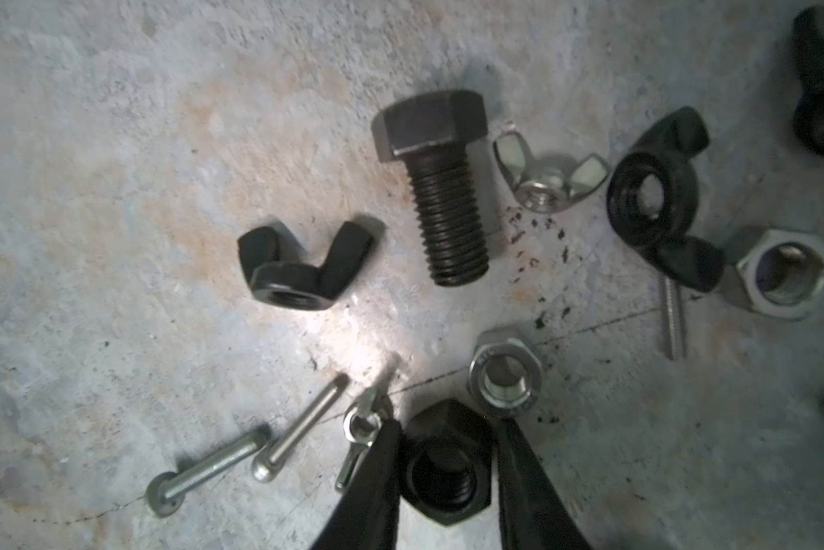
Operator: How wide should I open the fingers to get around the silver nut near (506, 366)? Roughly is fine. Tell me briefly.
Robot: Somewhere near 2 centimeters.
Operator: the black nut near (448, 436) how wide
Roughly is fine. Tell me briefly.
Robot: I'd say 2 centimeters.
